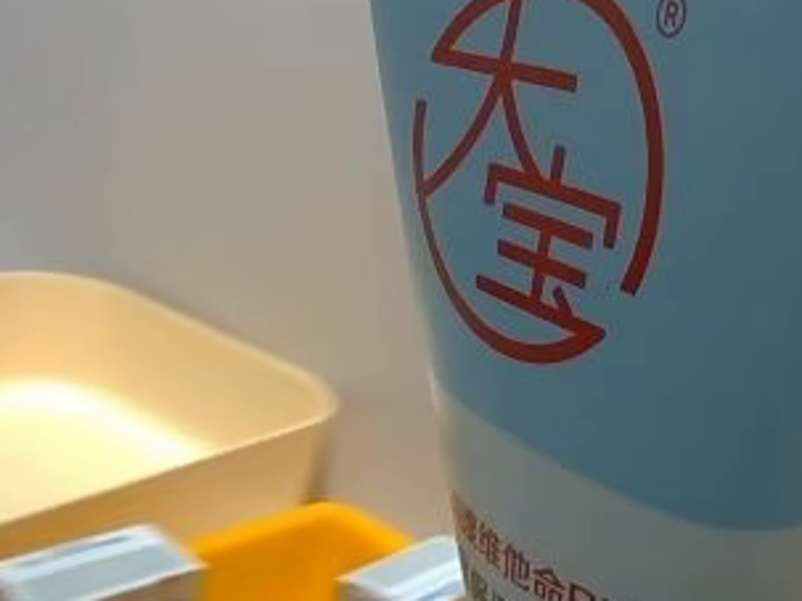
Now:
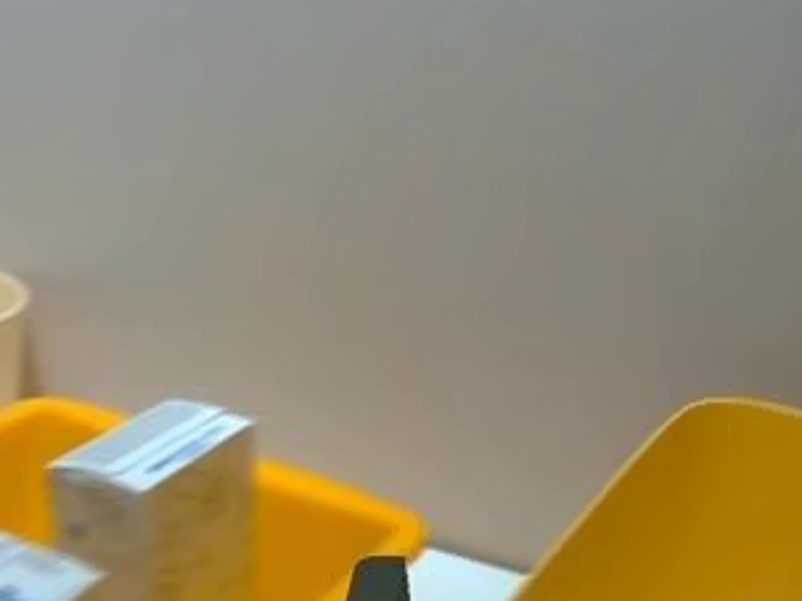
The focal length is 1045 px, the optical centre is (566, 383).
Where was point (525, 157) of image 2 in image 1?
hidden
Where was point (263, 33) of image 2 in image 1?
hidden
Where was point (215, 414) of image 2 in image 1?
hidden
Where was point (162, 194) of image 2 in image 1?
hidden
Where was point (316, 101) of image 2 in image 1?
hidden
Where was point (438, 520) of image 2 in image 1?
out of view
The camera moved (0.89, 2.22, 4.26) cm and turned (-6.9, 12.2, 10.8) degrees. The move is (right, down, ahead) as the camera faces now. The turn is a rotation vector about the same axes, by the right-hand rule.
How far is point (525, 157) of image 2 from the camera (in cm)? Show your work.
In image 1: hidden, so can't triangulate
Depth ≈ 42.6 cm
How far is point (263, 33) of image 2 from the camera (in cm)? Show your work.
In image 1: hidden, so can't triangulate
Depth ≈ 43.6 cm
